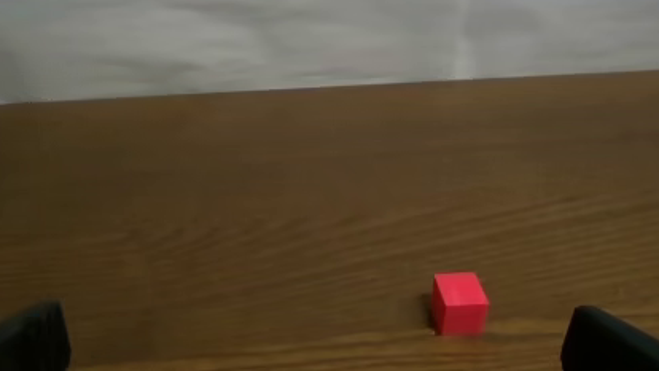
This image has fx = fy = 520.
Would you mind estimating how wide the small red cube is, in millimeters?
34

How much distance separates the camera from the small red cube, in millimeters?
308

